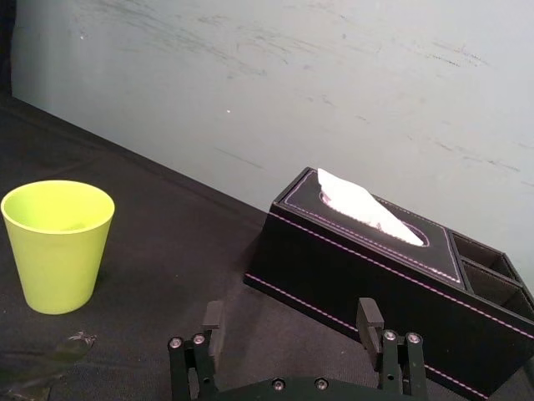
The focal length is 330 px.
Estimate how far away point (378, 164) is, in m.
0.63
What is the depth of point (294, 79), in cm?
62.9
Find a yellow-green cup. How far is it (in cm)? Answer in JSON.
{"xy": [58, 246], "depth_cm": 19.8}
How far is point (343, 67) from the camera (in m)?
0.59
